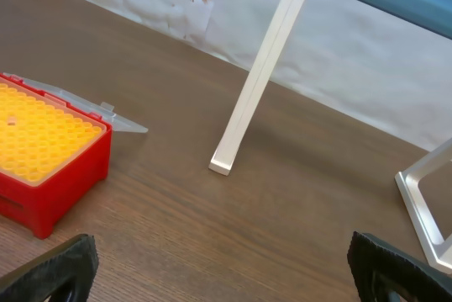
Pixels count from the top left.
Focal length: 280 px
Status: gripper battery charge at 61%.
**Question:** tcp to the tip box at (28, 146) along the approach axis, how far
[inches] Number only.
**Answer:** 3.9

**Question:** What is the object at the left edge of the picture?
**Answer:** It is a red plastic pipette tip box with a yellow top and a clear lid hanging open.

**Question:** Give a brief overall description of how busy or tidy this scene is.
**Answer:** The scene is fairly tidy, with a few objects spread around the edges and a lot of open surface in the middle. Two dark gripper fingers reach in from the bottom, and neither is holding anything.

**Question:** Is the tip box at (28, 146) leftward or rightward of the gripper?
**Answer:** left

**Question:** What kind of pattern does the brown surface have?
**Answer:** Streaky wood grain

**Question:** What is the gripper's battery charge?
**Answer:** The gripper's battery charge is 61%.

